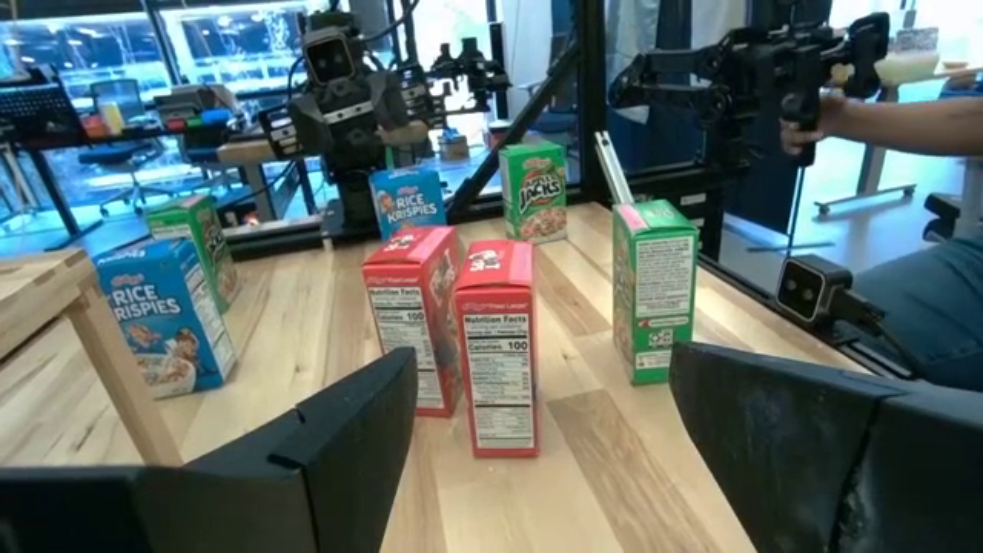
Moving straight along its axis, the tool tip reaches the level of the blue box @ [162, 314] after 26.6cm.
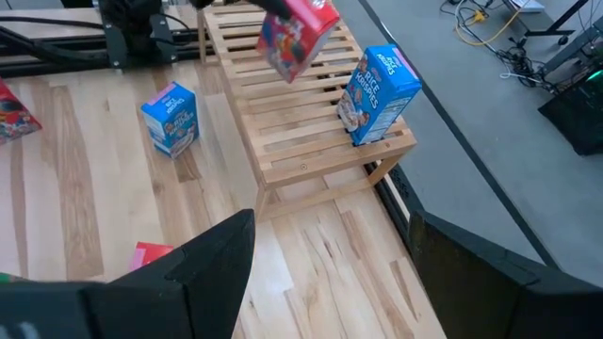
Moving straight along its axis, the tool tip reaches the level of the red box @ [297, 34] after 30.1cm.
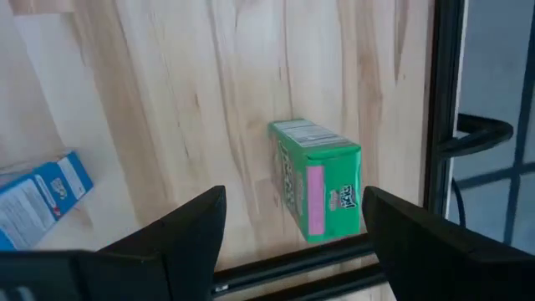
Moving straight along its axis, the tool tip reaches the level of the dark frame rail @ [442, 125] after 22.6cm.
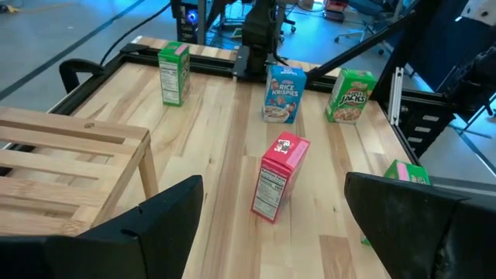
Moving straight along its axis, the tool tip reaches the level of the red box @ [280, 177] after 19.1cm.
